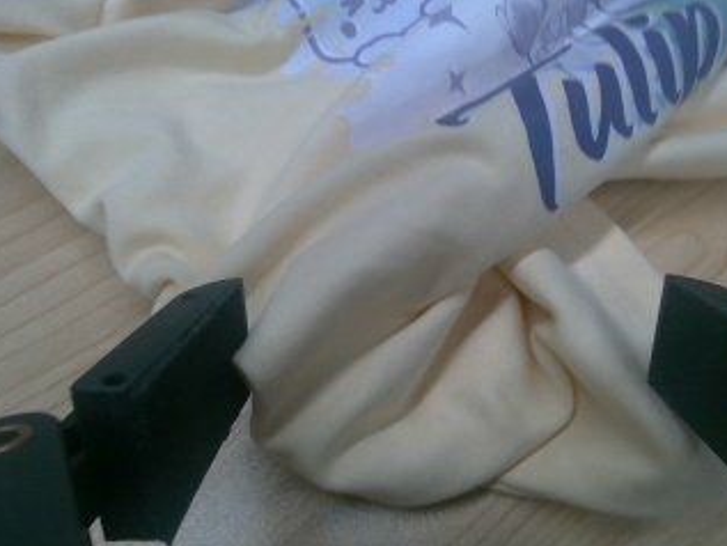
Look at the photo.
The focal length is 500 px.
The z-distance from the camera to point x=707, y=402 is 3.0 inches.
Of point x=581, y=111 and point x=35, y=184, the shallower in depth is point x=581, y=111.
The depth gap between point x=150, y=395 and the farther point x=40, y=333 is 2.7 inches.
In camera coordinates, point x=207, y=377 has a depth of 3.1 inches.
